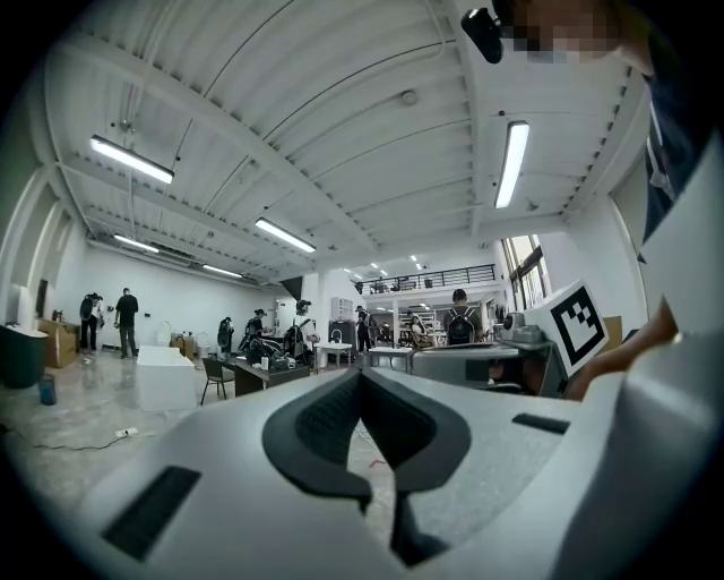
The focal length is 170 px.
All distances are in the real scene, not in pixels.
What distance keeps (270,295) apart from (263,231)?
2.492 metres

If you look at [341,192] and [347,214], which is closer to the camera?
[341,192]

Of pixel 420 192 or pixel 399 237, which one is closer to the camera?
pixel 420 192

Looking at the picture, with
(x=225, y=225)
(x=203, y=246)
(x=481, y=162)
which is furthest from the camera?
(x=203, y=246)

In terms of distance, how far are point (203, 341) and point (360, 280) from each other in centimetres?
496.3

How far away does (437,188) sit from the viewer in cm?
198.8

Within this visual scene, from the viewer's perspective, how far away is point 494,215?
2.404m

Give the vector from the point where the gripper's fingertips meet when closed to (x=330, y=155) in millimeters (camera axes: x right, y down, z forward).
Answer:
(-312, -1444, 1454)

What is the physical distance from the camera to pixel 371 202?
7.679ft

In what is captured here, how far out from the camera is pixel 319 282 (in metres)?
4.221

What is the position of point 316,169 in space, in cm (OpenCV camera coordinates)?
(-50.0, -135.0, 173.6)

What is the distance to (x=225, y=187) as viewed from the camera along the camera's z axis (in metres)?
1.777

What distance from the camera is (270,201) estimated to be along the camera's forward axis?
2188 mm

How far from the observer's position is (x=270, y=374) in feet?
4.283

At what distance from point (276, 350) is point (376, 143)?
2365 mm

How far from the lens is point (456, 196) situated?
2.091 meters

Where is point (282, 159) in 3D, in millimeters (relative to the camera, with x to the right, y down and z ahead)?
(-818, -1345, 1486)

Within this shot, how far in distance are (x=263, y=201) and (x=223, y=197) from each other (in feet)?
2.037

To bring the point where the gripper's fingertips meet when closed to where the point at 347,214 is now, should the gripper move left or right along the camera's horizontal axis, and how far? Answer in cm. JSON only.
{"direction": "left", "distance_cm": 19.2}

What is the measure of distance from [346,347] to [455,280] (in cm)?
439.3

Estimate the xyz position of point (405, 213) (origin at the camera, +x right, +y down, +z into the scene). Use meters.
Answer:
(0.738, -1.155, 2.573)

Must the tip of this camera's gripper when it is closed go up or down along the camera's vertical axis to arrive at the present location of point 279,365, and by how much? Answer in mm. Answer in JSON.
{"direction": "down", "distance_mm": 707}

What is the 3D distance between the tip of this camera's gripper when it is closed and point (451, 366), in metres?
0.096

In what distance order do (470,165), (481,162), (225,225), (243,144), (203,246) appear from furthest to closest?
1. (203,246)
2. (225,225)
3. (470,165)
4. (481,162)
5. (243,144)

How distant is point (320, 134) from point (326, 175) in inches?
21.32

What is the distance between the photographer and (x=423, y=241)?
3249mm

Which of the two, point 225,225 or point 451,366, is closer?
point 451,366
